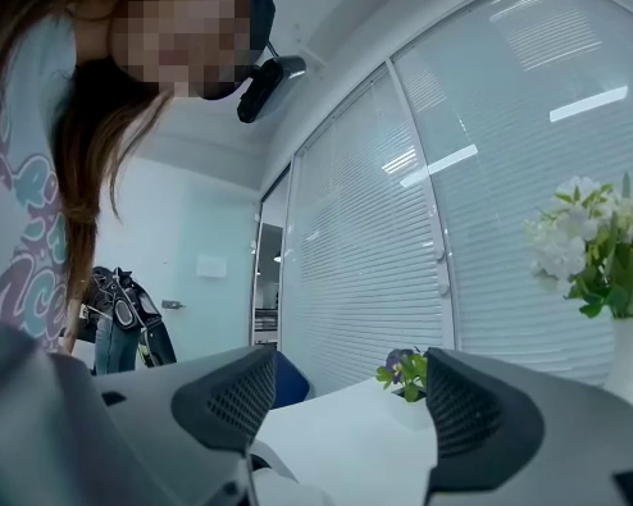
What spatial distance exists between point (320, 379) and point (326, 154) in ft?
4.329

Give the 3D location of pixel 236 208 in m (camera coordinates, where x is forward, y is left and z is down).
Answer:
(2.191, 0.937, -0.517)

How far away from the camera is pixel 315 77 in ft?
5.495

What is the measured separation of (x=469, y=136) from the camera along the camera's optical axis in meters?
0.428

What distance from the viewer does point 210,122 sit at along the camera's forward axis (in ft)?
7.388

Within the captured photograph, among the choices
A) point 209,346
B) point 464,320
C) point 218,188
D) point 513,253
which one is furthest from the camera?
point 218,188

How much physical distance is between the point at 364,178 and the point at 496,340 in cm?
78.6

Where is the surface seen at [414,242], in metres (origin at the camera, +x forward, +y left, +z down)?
(0.564, -0.310, -0.034)

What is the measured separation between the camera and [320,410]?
14.48 inches

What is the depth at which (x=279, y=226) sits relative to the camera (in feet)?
8.006

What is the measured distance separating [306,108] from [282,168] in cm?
65.7

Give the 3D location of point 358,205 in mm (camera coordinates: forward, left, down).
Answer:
(840, -184, -214)

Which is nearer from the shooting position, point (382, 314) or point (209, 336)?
point (382, 314)

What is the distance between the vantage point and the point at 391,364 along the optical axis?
327mm

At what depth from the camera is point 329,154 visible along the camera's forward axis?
1170mm

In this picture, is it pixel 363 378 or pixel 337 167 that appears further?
pixel 337 167

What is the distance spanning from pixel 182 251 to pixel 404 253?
2.026 metres

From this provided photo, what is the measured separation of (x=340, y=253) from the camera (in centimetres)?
88.6

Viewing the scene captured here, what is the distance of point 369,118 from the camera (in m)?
0.885

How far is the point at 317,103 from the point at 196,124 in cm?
175.1

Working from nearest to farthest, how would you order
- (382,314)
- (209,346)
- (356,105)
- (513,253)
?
(513,253), (382,314), (356,105), (209,346)

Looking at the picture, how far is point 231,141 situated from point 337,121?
184.2 cm

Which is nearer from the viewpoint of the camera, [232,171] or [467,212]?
[467,212]
